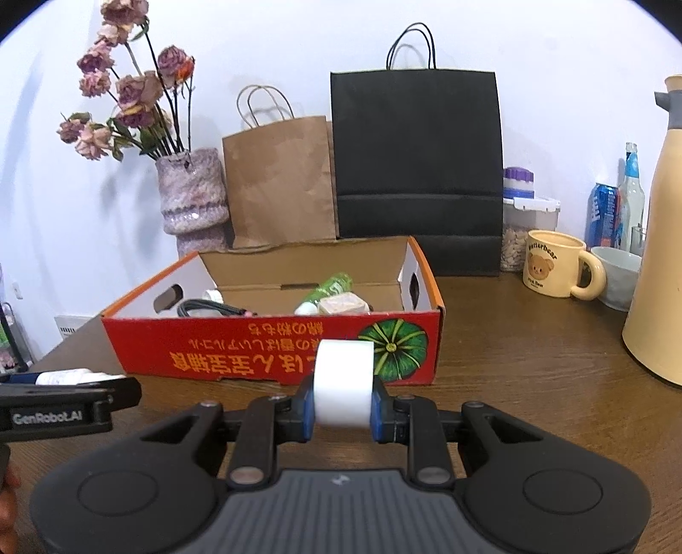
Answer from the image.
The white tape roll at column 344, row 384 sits 11.7 cm from the camera.
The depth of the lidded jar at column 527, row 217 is 42.3 cm.
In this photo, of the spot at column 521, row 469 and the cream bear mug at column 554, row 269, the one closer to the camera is the spot at column 521, row 469.
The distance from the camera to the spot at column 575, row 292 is 36.0 cm.
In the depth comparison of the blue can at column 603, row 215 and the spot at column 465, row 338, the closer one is the spot at column 465, row 338.
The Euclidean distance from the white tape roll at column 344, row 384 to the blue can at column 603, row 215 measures 63.2 cm.
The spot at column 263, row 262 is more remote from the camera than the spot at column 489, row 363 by 18.9 cm.
